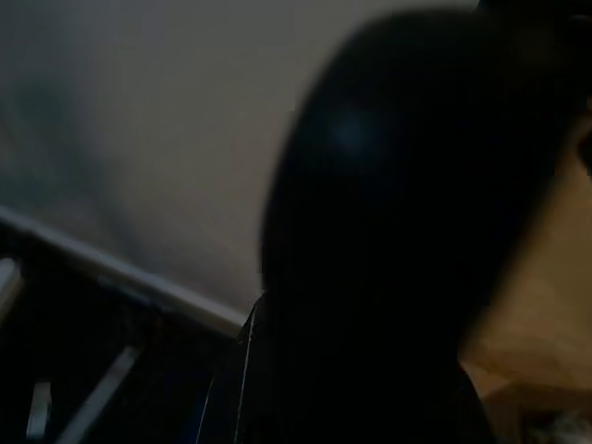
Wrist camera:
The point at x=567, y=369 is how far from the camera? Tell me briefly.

Somewhere near 0.803 m.

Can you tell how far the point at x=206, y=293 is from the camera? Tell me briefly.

I'd say 0.653 m.

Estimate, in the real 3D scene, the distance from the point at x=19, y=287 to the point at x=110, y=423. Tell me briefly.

Straight line: 0.258 m.

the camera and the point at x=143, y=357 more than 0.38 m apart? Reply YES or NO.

YES

